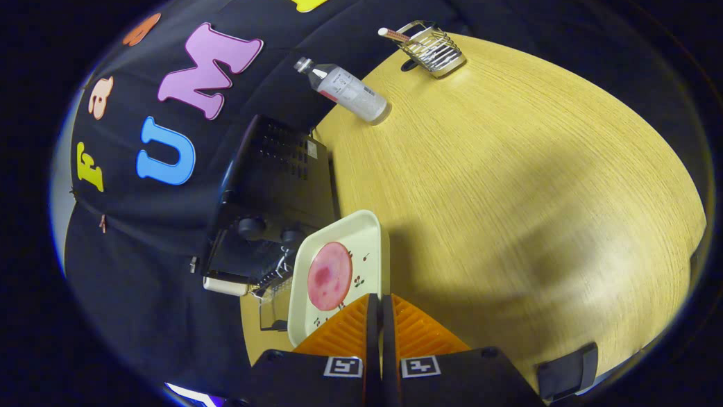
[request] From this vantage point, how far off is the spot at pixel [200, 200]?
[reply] Approx. 0.878 m.
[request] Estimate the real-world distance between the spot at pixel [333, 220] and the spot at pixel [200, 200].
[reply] Approx. 0.899 m.
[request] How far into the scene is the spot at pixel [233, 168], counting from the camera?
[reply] Approx. 0.273 m.
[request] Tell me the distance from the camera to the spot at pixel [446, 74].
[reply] Approx. 0.303 m.
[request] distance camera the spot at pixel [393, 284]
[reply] Approx. 0.262 m.
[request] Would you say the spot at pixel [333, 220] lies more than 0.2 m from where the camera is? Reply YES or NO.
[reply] YES.
